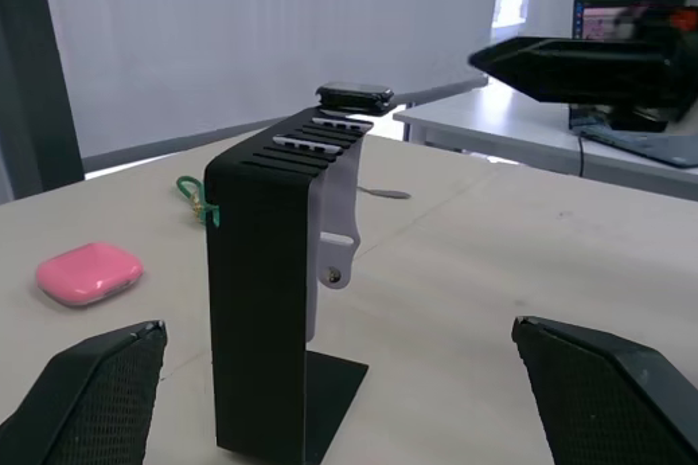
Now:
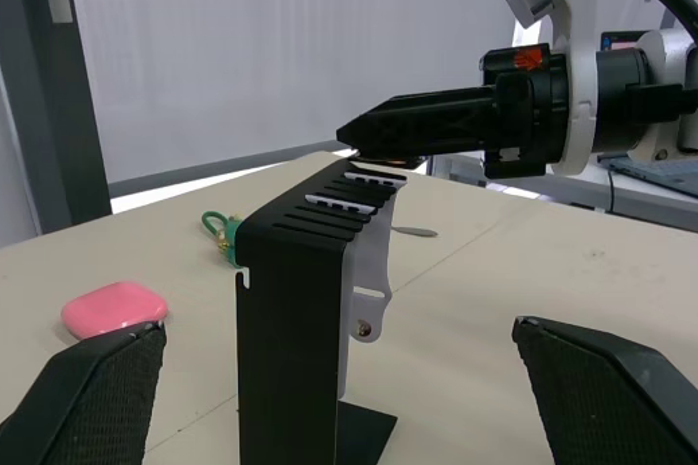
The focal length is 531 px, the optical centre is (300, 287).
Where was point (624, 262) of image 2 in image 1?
[591, 222]
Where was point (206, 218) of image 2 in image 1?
[180, 182]
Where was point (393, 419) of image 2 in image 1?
[364, 368]
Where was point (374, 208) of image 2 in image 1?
[340, 149]
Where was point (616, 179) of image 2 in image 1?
[586, 145]
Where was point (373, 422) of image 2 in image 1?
[344, 370]
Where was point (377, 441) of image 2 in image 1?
[348, 387]
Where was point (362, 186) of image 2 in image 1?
[329, 129]
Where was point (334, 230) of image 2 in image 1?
[300, 167]
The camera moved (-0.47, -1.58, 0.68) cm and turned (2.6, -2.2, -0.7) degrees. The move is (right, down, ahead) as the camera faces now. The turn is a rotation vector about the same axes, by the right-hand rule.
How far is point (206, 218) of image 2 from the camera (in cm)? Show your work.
Same point in image 1: (180, 182)
Lens distortion: small
Without the rotation = (180, 182) rotated by (-2.6, 2.2, 0.7) degrees = (203, 206)
Parallax in y = 206 - 218 = -12 px
Pixels from centre = 206 - 287 = -81 px
Depth = (focal length × move down - pixels from centre × move ahead) / parallax = (531 × (-1.58) - (-81) × 0.68) / (-12) = (-838.98 - (-55.08)) / (-12) = -783.9 / (-12) = 65.3 cm
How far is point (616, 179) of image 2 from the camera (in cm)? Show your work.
Same point in image 1: (586, 145)
Lens distortion: small
Without the rotation = (586, 145) rotated by (-2.6, 2.2, 0.7) degrees = (611, 171)
Parallax in y = 171 - 179 = -8 px, too small to triangulate
Depth by eye ≈ 96.1 cm
